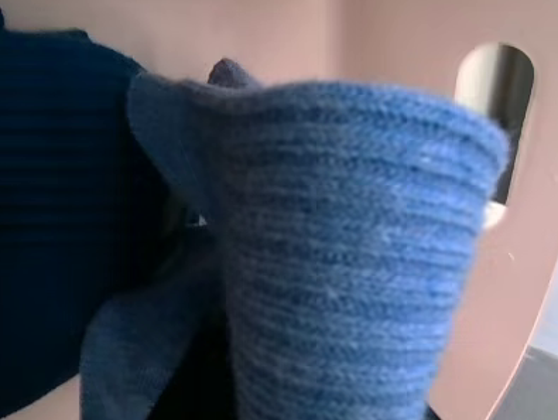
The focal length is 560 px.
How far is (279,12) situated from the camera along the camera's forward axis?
195 mm

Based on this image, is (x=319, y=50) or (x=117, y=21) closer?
(x=117, y=21)

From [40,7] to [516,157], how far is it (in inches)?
6.61

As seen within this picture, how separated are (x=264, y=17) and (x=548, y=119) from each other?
0.338ft

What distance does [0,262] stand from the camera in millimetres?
107

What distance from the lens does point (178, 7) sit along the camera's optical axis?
0.162 meters

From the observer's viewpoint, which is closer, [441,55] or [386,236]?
[386,236]

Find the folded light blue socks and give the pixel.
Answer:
(339,325)

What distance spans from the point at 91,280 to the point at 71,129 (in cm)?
3.3

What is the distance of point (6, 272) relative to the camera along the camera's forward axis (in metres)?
0.107

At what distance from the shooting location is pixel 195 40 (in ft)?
0.559

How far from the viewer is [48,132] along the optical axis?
0.110m

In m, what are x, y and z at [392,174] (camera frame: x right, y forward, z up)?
(0.010, 0.050, 0.003)

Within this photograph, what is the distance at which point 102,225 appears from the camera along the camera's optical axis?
11.7cm

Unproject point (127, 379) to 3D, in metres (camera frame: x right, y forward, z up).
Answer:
(-0.026, 0.092, -0.030)

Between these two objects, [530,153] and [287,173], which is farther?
[530,153]

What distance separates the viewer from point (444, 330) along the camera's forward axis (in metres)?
0.056
